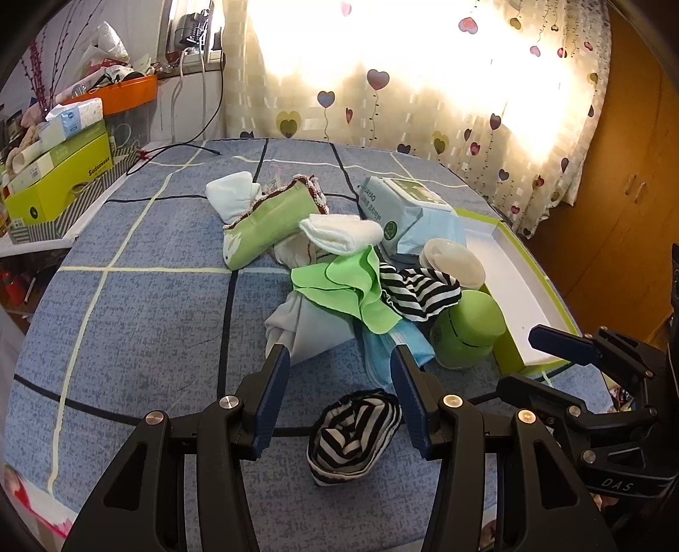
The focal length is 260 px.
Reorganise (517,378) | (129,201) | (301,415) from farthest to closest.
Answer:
(129,201) → (301,415) → (517,378)

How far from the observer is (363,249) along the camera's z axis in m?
0.205

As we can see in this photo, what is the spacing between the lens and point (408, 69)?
0.516 metres

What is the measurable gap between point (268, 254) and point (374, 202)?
159mm

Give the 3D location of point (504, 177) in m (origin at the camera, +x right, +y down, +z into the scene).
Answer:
(0.676, -0.436, 0.834)

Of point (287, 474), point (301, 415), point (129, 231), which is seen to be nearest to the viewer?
point (287, 474)

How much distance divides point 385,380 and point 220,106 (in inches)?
27.50

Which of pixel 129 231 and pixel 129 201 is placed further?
pixel 129 201

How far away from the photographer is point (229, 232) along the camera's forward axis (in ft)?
0.824

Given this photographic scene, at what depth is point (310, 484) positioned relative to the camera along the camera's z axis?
0.133 meters

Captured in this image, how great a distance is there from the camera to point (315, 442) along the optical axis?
14.5 centimetres

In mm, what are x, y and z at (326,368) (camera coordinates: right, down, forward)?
(-9, 66, 199)

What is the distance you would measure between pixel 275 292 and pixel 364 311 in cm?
9.8

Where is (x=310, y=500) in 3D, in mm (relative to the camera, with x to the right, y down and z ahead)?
(-17, 138, 124)

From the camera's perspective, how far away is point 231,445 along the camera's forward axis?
0.206 feet

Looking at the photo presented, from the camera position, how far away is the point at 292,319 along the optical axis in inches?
7.00

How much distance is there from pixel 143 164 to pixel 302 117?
39.5 cm

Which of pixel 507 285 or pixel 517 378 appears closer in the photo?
pixel 517 378

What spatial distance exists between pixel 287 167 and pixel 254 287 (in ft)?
1.010

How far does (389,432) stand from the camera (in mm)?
149

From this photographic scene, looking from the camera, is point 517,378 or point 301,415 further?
point 301,415

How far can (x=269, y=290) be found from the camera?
24.2 cm

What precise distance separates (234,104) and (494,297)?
66.5 centimetres
